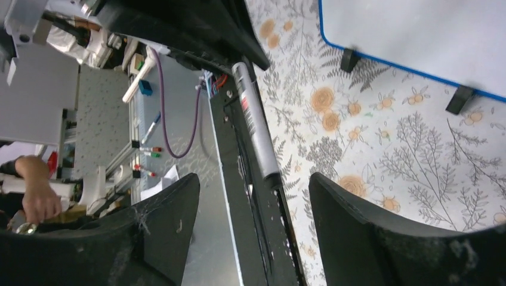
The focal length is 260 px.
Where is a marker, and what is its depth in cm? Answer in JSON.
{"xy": [248, 96], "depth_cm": 17.9}
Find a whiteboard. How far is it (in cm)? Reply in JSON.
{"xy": [438, 37], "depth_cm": 25.9}
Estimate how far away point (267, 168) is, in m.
0.151
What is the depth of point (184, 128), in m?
0.680
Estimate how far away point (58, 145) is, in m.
1.980
